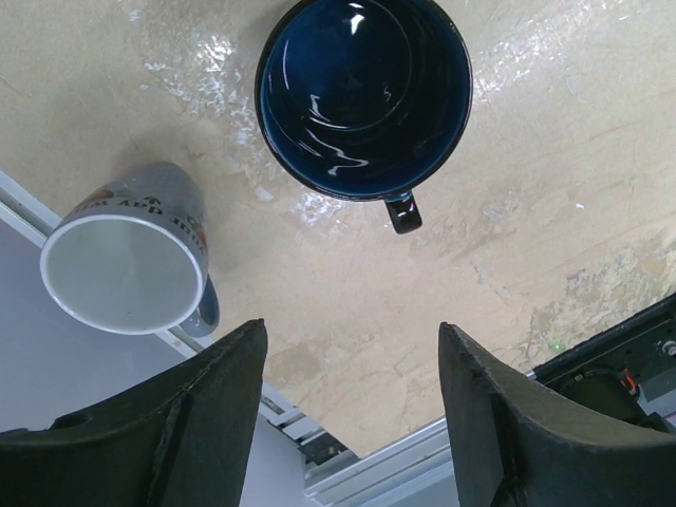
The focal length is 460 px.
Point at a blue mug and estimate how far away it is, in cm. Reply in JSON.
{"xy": [364, 79], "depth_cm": 25.7}
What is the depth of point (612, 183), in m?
0.327
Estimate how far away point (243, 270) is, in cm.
31.9
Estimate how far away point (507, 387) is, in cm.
9.0
